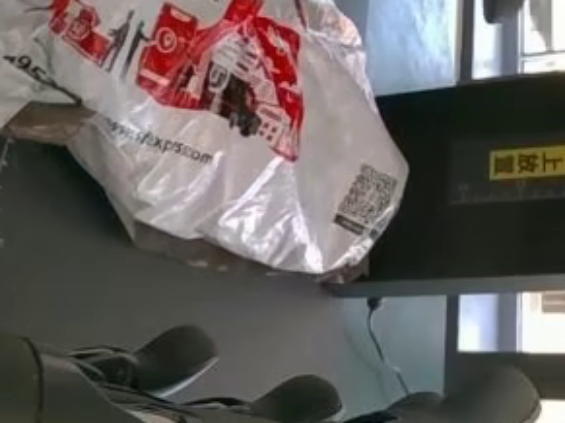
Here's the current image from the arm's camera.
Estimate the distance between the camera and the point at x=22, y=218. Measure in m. 0.330 m
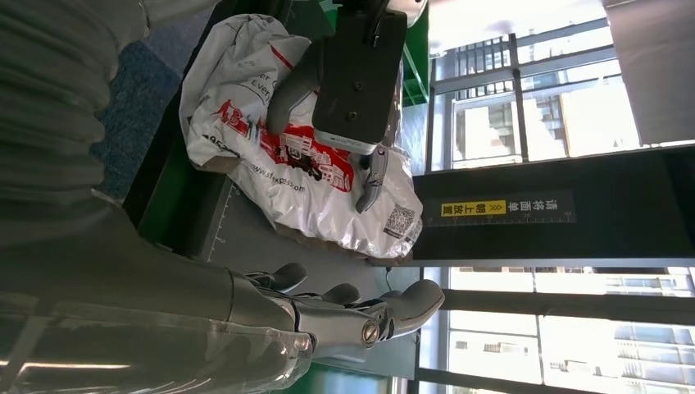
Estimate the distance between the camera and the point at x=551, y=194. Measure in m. 0.478 m
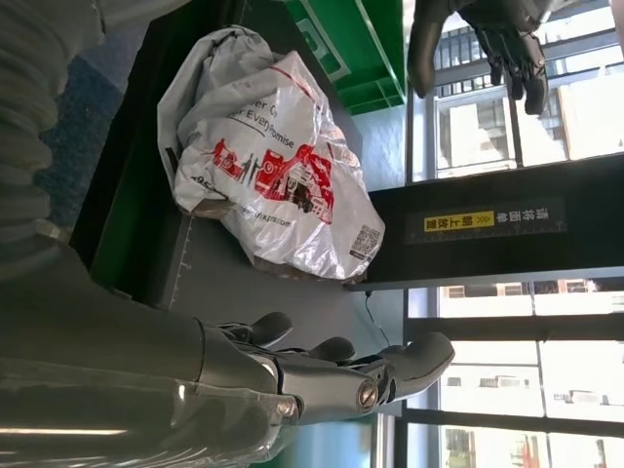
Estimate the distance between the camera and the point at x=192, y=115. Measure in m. 0.308 m
